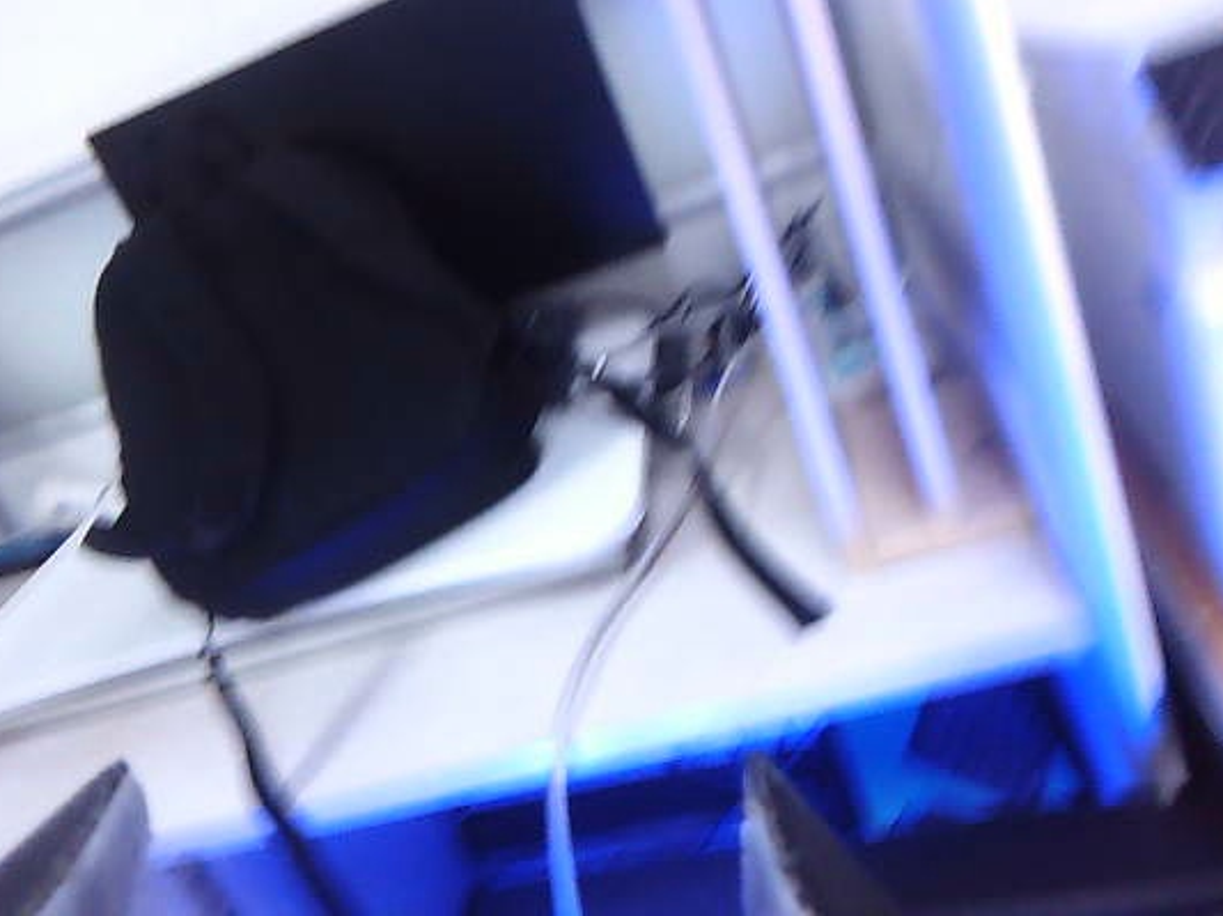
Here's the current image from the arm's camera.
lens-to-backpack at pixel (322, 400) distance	872 mm
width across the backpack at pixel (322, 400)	321 mm
